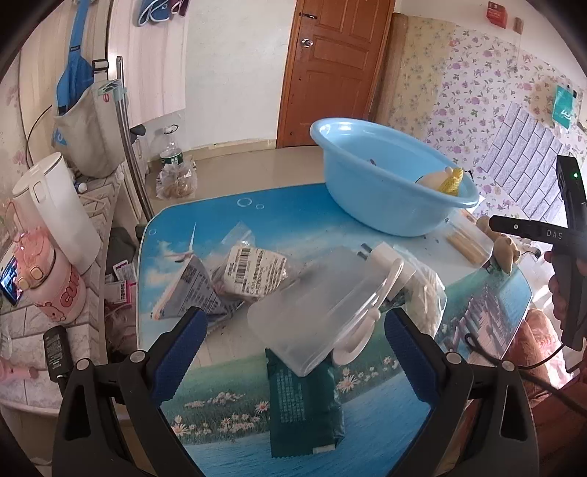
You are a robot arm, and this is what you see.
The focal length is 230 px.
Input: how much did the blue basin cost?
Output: can't tell from the photo
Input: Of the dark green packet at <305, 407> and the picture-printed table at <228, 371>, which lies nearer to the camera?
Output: In the comparison between the dark green packet at <305, 407> and the picture-printed table at <228, 371>, the closer to the camera is the dark green packet.
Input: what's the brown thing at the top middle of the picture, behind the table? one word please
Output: door
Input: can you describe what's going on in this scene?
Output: a cluttered table with a blue and green printed top holds a big blue basin, some crumpled wrappers and a few other items. dark gripper fingers reach in from the bottom, and another dark device pokes in from the right. behind the table there's a brown door and a patterned curtain or wall covering.
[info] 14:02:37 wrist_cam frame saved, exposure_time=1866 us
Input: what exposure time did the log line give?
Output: the log line gave an exposure time of 1866 us.
